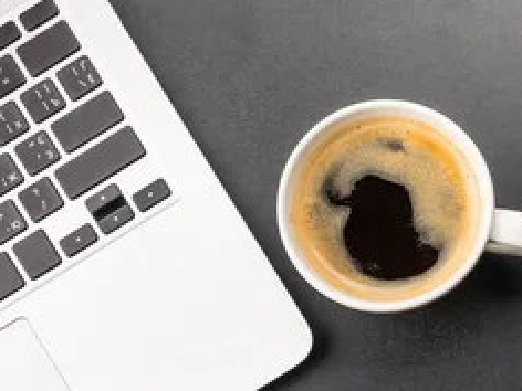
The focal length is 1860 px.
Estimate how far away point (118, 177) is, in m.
0.815
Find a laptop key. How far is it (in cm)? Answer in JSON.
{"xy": [100, 162], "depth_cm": 81.1}
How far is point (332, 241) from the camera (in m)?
0.811
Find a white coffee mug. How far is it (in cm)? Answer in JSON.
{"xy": [489, 217], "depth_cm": 79.1}
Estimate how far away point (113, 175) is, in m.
0.814
